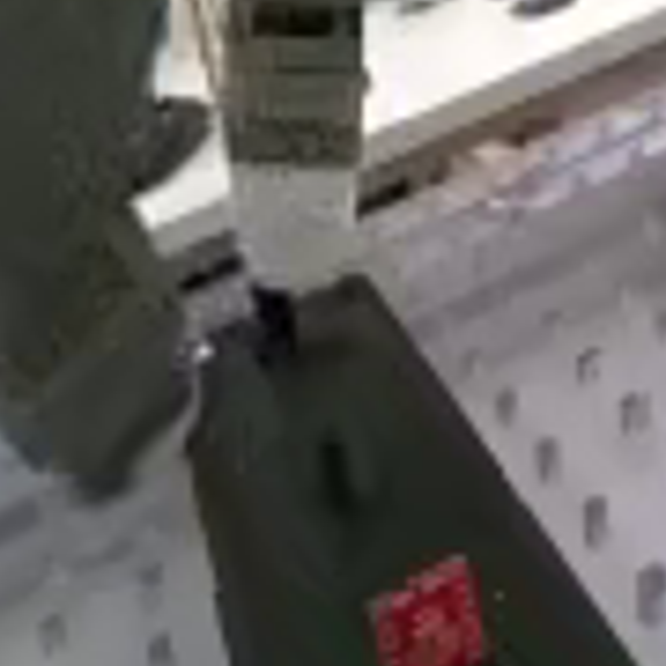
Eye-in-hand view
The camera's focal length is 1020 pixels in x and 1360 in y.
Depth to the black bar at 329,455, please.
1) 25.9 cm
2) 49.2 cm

1) 25.9 cm

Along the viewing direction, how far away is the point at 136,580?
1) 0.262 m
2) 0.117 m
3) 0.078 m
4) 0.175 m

1) 0.262 m

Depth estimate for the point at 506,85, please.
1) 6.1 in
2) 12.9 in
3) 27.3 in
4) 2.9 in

3) 27.3 in

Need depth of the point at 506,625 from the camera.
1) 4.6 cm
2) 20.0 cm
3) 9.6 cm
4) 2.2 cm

2) 20.0 cm

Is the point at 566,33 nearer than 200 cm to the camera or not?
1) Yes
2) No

1) Yes

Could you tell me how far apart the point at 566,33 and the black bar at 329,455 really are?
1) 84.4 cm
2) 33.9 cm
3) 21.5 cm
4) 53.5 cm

4) 53.5 cm

